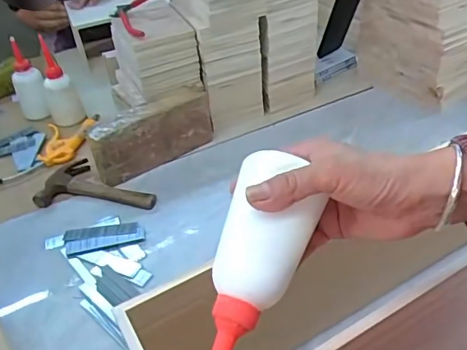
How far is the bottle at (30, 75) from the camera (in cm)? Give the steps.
Edges: (13, 36), (34, 120)
Real span parallel to the image plane ~ 16.6 cm
Span in the image = sqrt((34 - 13)**2 + (120 - 36)**2) = 87 px
Focal length ~ 480 px
Distance from the camera = focal length * real span / span in the image = 480 * 16.6 / 87 = 91.6 cm
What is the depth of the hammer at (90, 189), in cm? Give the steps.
Edges: (33, 196), (156, 199)
Real span parallel to the image plane ~ 19.9 cm
Span in the image = sqrt((156 - 33)**2 + (199 - 196)**2) = 123 px
Distance from the camera = focal length * real span / span in the image = 480 * 19.9 / 123 = 77.7 cm
